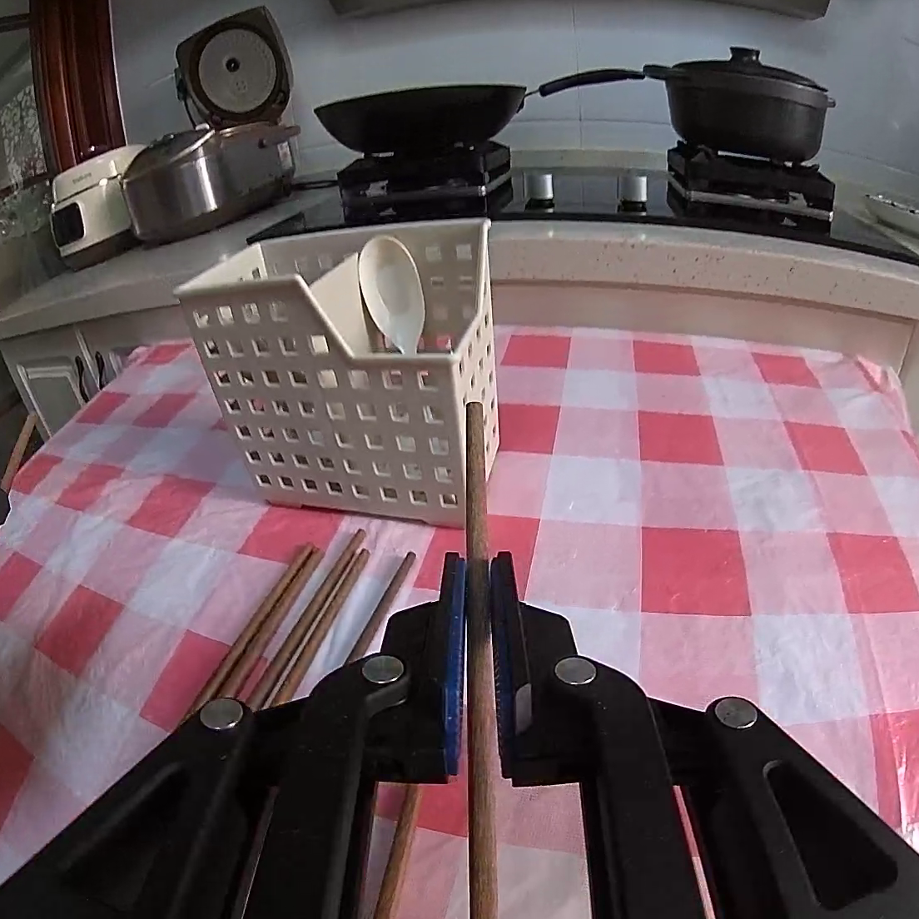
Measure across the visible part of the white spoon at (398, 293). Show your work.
Physical span ≈ 3.4 cm
Edges: (363, 301), (422, 289)
Apparent span = √((422 − 363)² + (301 − 289)²) = 60 px
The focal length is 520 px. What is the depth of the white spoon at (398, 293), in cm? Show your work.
Distance from the camera = focal length × physical span ÷ apparent span = 520 × 3.4 ÷ 60 = 29.5 cm
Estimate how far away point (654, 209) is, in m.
0.49
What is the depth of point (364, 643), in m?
0.22
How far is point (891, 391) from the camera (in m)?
0.36
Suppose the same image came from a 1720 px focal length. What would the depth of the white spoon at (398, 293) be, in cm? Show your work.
Distance from the camera = focal length × physical span ÷ apparent span = 1720 × 3.4 ÷ 60 = 97.5 cm
